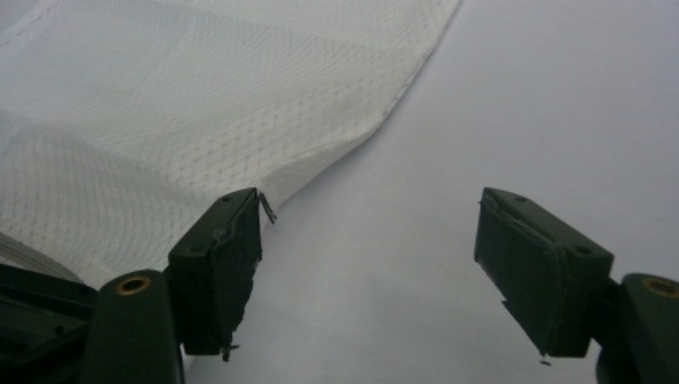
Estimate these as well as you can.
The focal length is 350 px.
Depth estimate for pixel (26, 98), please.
It's 273 mm away.
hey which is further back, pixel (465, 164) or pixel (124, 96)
Pixel (124, 96) sits farther back.
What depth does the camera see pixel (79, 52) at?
295 mm or so.
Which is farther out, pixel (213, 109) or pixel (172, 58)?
That's pixel (172, 58).
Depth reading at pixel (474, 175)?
Estimated at 183 mm.
